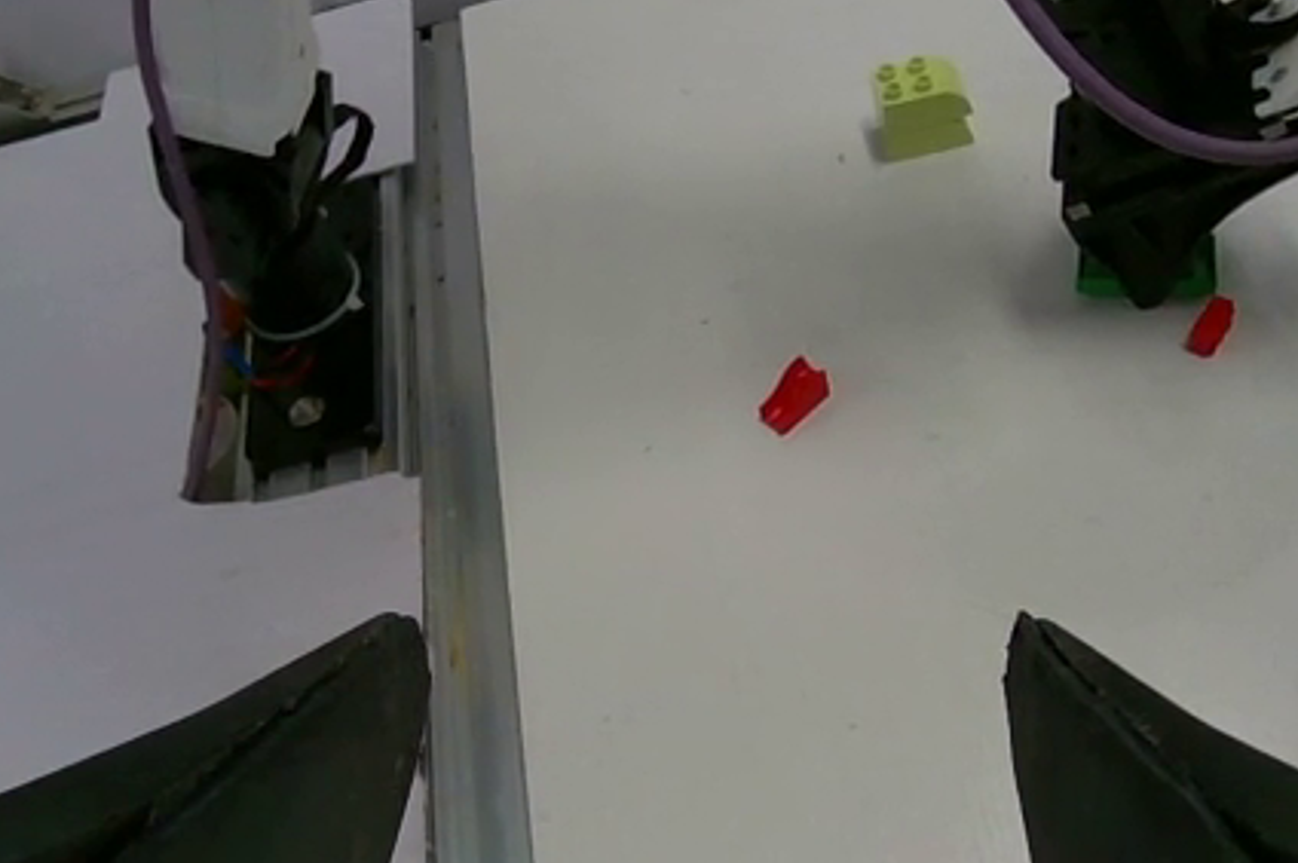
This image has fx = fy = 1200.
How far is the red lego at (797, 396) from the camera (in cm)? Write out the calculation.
Actual size ≈ 3.6 cm
Opposite edges: (772, 430), (818, 368)
Size in the image = sqrt((818 - 772)^2 + (430 - 368)^2) = 77 px
Depth = focal length * actual size / size in the image = 1200 * 3.6 / 77 = 56.1 cm
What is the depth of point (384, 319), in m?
0.66
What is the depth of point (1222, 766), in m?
0.10
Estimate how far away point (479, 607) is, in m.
0.54
